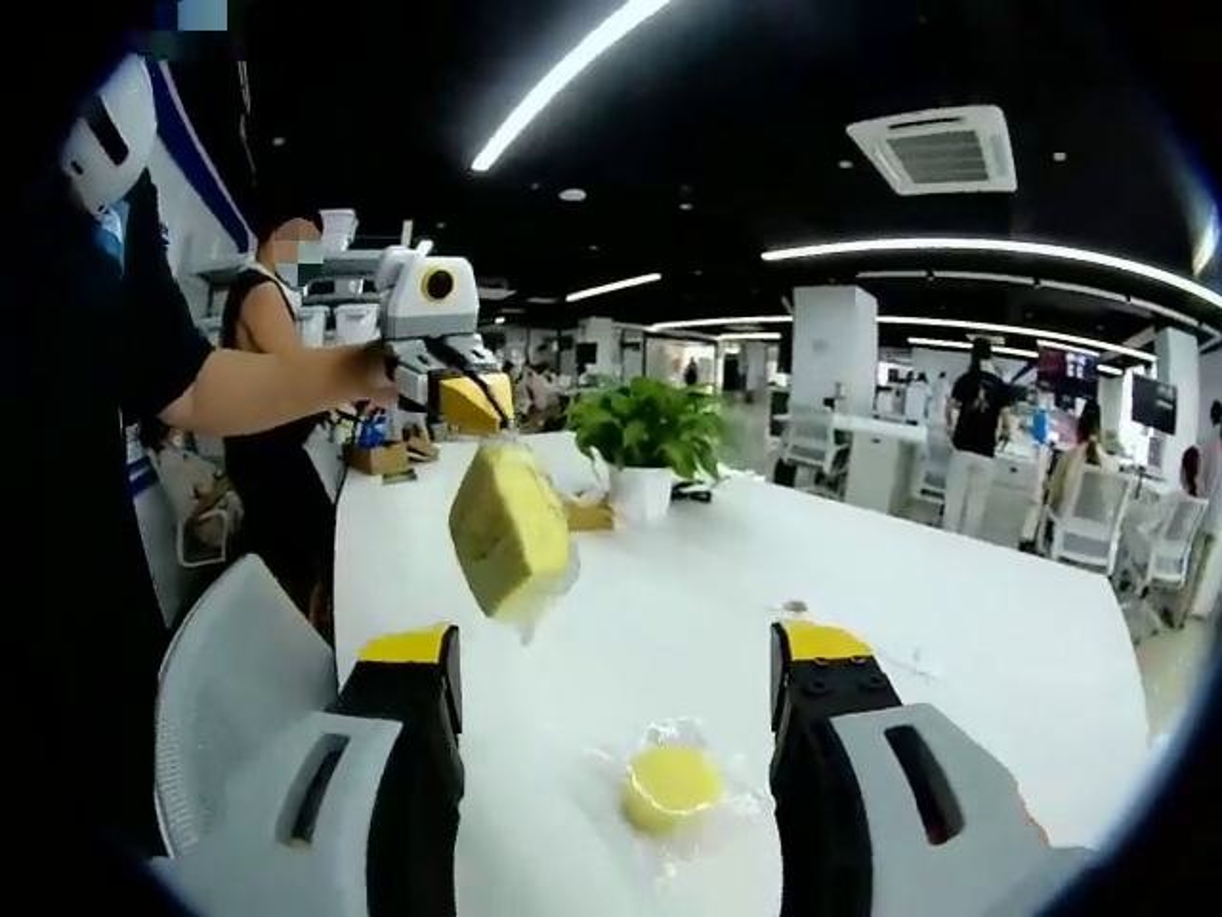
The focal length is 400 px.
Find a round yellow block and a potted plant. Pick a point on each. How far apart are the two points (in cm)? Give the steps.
Round yellow block: at (673, 784), depth ≈ 22.7 cm
Potted plant: at (655, 430), depth ≈ 81.9 cm
Offset across the image ≈ 29.7 cm
Depth offset = 81.9 - 22.7 = 59.2 cm
Total distance = √(offset across the image² + depth offset²) = √(29.7² + 59.2²) = 66.2 cm
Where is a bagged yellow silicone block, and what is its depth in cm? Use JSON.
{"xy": [506, 514], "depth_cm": 20.4}
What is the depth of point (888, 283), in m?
4.359
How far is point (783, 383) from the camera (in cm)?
534.0
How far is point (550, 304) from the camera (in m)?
5.823
